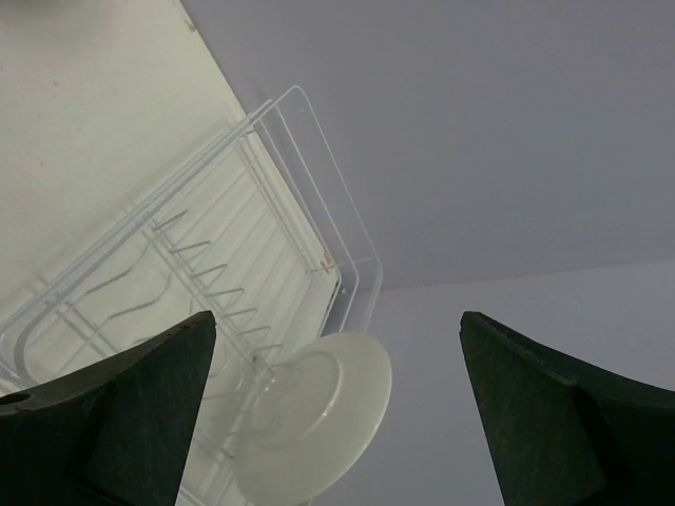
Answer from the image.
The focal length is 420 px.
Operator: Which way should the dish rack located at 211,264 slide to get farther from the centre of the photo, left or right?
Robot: left
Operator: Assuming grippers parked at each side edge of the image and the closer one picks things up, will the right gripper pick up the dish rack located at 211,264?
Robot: no
